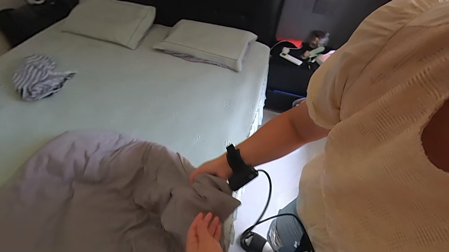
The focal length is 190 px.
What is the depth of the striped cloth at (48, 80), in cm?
109.0
